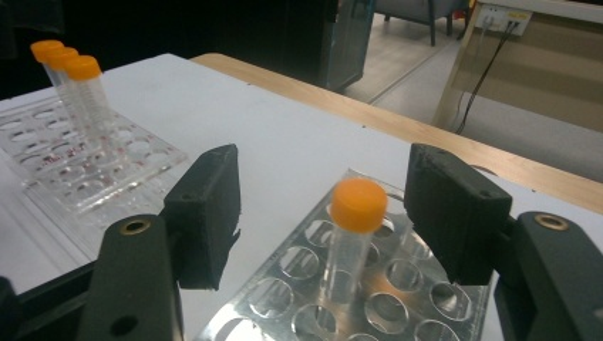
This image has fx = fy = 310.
Prompt: Okay, pixel [498, 68] versus the orange-capped tube @ [356, 235]: which one's closer to the camera?
Response: The orange-capped tube @ [356, 235]

Prompt: What's the distance to pixel [196, 29] from the camera position?
Response: 4.0 ft

Prompt: Please estimate how far pixel [401, 49] lies from the orange-capped tube @ [356, 235].
Response: 10.6 ft

